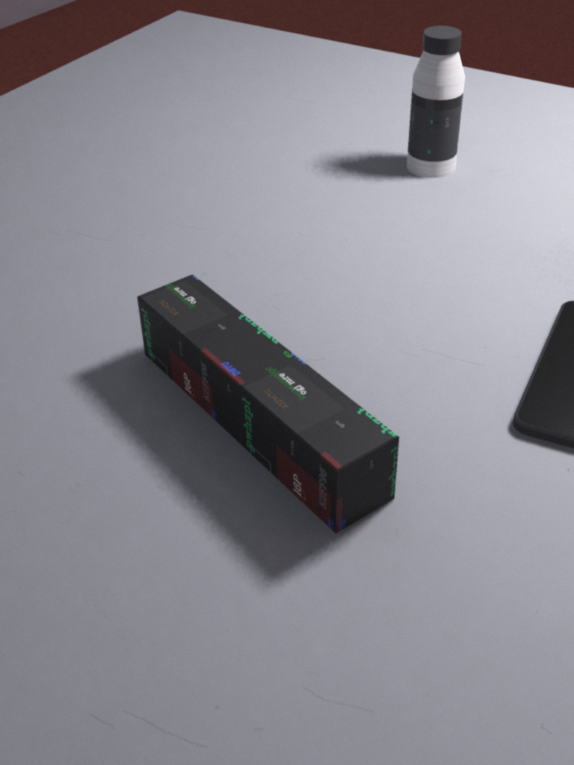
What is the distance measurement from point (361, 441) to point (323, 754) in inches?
6.10

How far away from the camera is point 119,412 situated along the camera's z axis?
58.6 cm

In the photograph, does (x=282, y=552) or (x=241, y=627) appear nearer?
(x=241, y=627)

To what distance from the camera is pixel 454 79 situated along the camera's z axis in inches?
30.24

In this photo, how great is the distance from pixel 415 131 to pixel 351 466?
0.41m

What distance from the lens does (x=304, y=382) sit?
53.0 cm

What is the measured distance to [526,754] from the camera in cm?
40.8

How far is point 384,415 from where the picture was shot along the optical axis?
1.902 feet

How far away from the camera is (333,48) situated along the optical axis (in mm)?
1060

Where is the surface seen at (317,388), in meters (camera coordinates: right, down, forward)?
(0.017, 0.003, 0.526)

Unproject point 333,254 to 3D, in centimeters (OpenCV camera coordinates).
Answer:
(3.5, -9.7, 72.5)

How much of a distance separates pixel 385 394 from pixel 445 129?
0.30 meters

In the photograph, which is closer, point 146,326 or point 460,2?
point 146,326

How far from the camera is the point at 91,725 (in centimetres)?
42.2

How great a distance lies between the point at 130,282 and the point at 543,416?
0.31 m

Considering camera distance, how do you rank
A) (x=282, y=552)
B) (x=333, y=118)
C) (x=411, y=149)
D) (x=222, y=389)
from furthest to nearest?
(x=333, y=118), (x=411, y=149), (x=222, y=389), (x=282, y=552)

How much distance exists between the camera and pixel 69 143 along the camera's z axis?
883mm
